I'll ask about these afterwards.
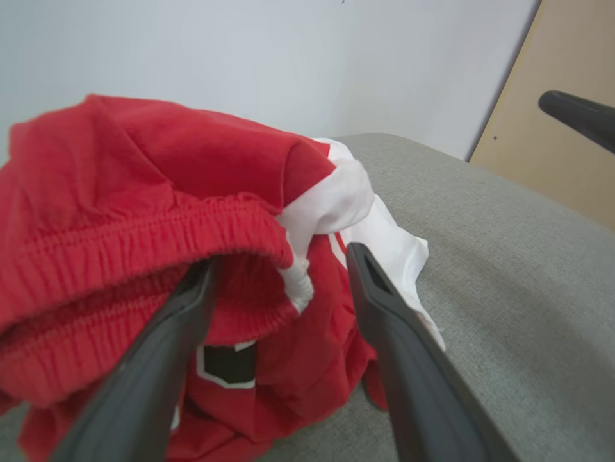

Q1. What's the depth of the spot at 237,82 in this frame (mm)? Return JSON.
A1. {"answer_mm": 496}

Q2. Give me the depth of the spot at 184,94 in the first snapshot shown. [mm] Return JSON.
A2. {"answer_mm": 447}

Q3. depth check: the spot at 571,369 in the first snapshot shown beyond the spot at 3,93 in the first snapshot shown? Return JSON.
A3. {"answer": false}

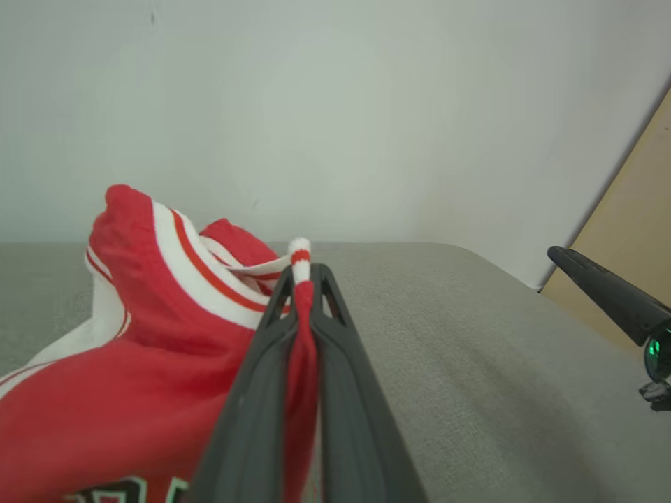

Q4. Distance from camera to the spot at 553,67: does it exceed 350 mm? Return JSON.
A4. {"answer": true}

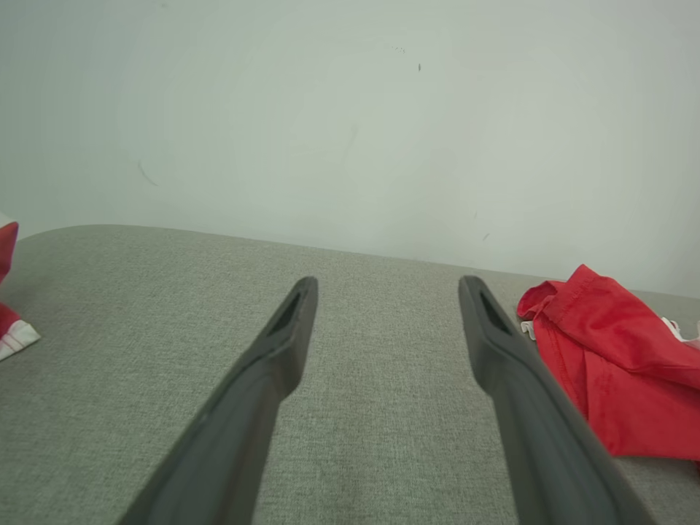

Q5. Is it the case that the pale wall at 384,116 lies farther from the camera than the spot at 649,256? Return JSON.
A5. {"answer": false}

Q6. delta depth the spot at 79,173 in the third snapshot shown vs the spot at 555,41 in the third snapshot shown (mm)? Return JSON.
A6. {"answer_mm": 81}

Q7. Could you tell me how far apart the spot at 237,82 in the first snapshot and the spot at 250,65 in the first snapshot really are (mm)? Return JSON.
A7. {"answer_mm": 36}

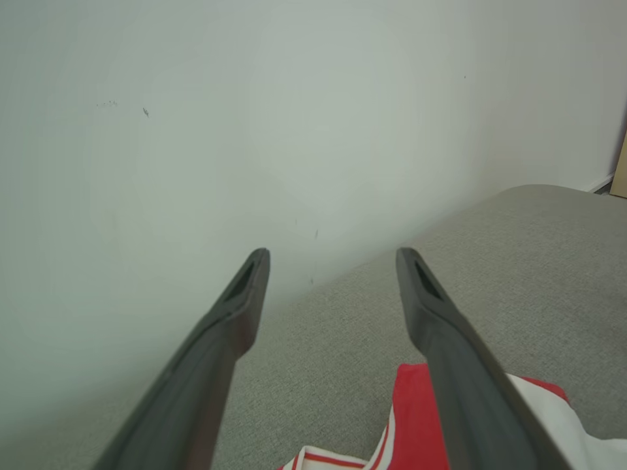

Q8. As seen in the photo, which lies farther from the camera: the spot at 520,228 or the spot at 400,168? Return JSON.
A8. {"answer": "spot at 400,168"}

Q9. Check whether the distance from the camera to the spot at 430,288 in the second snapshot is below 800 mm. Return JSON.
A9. {"answer": true}

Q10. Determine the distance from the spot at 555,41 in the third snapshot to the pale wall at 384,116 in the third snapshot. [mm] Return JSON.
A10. {"answer_mm": 267}

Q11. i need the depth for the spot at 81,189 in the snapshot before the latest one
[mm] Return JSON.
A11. {"answer_mm": 560}

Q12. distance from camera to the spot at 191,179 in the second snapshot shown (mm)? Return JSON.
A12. {"answer_mm": 506}

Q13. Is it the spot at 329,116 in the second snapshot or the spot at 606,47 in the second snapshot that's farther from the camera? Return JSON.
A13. {"answer": "spot at 606,47 in the second snapshot"}

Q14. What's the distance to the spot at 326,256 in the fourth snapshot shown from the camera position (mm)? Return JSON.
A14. {"answer_mm": 554}

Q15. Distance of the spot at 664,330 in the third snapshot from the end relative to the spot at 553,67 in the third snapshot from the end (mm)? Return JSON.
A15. {"answer_mm": 833}

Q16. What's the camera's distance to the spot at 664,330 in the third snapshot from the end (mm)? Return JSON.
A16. {"answer_mm": 209}

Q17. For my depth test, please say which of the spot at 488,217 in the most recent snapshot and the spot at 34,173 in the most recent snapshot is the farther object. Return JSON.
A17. {"answer": "spot at 488,217 in the most recent snapshot"}

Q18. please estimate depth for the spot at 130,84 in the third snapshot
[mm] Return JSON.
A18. {"answer_mm": 497}

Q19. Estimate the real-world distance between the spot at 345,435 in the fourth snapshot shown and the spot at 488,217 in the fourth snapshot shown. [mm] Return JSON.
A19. {"answer_mm": 402}

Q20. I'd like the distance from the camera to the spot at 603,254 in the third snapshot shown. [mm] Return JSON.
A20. {"answer_mm": 608}

